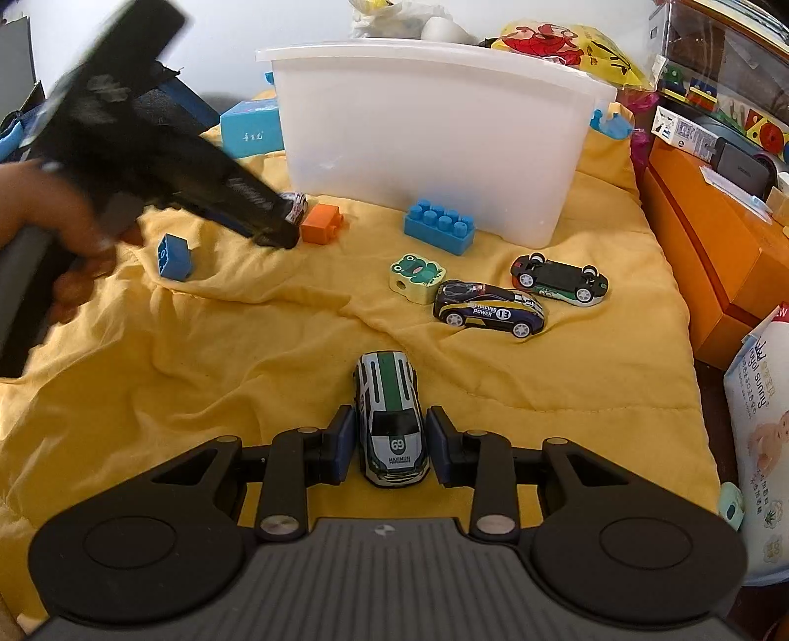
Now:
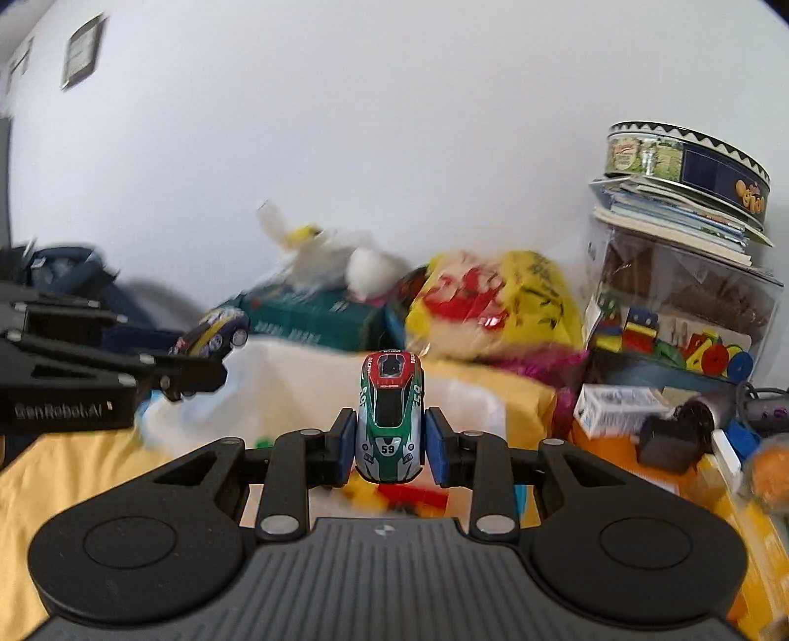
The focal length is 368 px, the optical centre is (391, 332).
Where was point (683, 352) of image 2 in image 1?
[743, 124]
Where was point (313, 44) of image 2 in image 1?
out of view
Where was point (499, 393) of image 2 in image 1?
hidden
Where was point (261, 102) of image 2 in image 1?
out of view
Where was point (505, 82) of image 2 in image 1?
out of view
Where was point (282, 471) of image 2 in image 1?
on the gripper
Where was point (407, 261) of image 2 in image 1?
[477, 37]
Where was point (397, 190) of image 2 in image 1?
out of view
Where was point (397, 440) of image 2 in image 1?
moved
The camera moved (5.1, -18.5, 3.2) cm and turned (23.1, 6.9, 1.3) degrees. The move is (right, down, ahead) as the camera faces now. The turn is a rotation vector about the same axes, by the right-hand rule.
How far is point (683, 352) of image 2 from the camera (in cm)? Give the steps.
Match in image 1: (743, 124)
Lens distortion: too large to triangulate
Estimated depth ≈ 36.9 cm
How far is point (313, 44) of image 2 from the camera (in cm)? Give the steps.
Match in image 1: out of view, so can't triangulate
Estimated depth ≈ 57.4 cm
